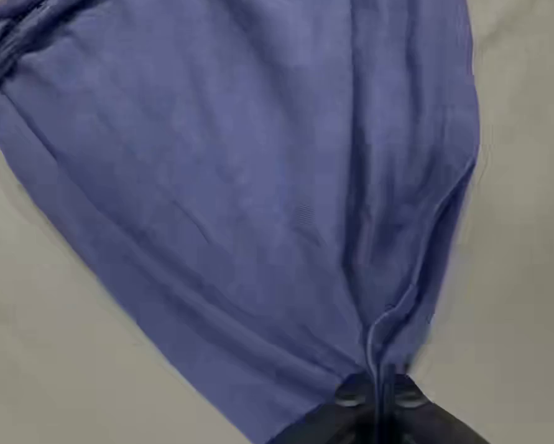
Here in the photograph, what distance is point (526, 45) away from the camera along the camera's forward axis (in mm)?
172

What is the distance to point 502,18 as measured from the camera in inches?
7.26

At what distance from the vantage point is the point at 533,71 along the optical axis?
163 millimetres

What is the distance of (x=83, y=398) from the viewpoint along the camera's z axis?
16.5cm

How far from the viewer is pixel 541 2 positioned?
0.195 metres
